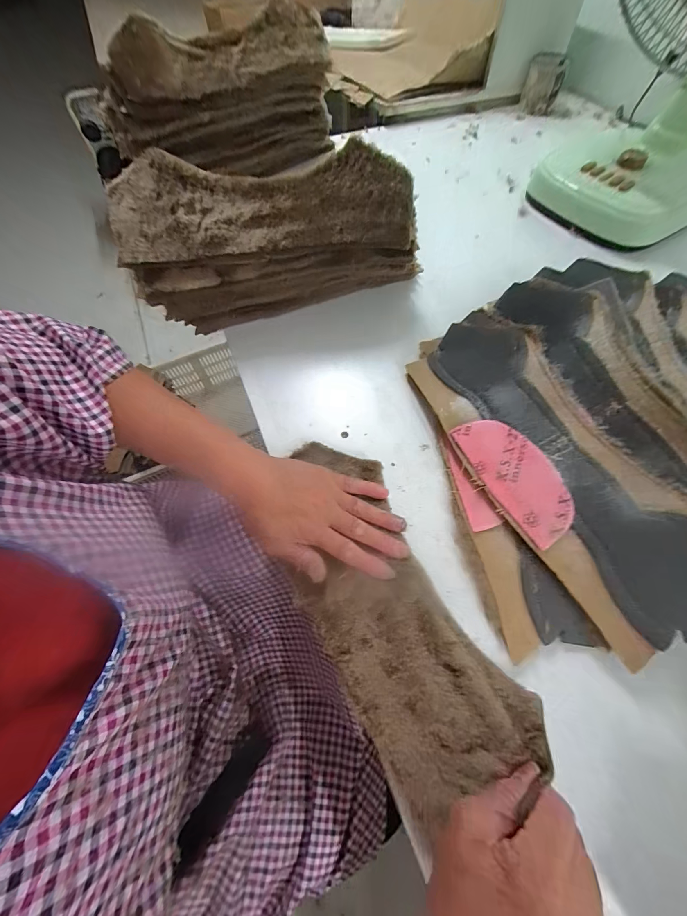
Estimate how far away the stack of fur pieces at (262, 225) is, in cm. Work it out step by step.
Edge pixels: (114, 243), (417, 225)
Real size ≈ 39.6 cm
Size in the image = √((417 − 114)² + (243 − 225)²) = 304 px
Focal length ≈ 320 px
Distance = focal length × real size / size in the image = 320 × 39.6 / 304 = 41.7 cm
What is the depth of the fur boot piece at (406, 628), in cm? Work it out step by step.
Edge pixels: (298, 449), (488, 786)
Real size ≈ 34.5 cm
Size in the image = √((488 − 298)² + (786 − 449)²) = 387 px
Distance = focal length × real size / size in the image = 320 × 34.5 / 387 = 28.5 cm
